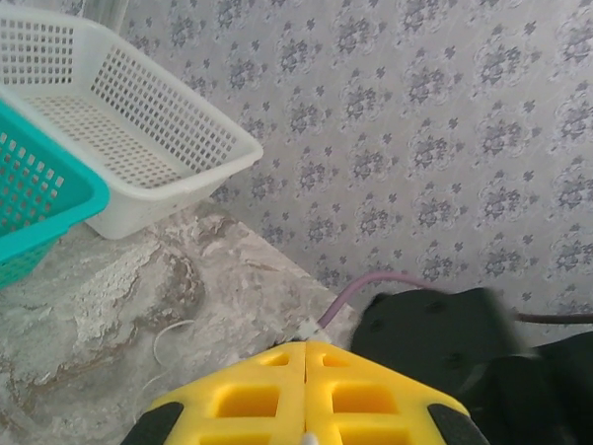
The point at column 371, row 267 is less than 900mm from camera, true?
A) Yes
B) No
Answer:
A
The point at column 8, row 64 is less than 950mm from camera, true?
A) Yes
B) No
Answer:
A
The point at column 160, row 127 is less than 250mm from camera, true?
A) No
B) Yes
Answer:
A
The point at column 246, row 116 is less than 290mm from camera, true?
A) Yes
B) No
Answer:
B
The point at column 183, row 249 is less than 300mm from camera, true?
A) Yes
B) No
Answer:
B
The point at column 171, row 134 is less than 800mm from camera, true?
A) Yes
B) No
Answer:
A
